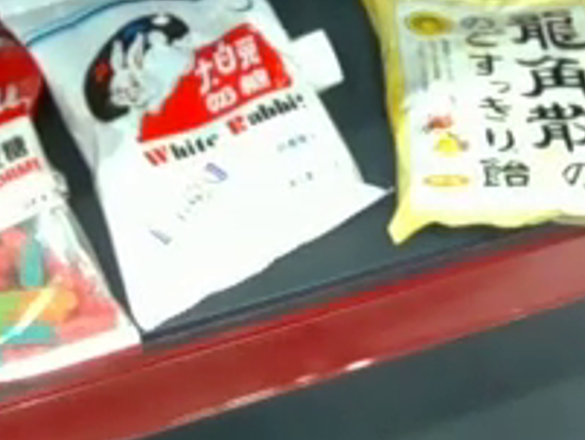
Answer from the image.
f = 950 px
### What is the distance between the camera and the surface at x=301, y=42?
Roughly 51.4 cm.

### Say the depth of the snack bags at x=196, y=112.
That's 47.3 cm.

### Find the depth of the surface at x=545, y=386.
Its depth is about 86.4 cm.

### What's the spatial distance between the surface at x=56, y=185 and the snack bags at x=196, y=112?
~7.8 cm

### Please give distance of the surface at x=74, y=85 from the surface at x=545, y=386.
The distance is about 55.8 cm.

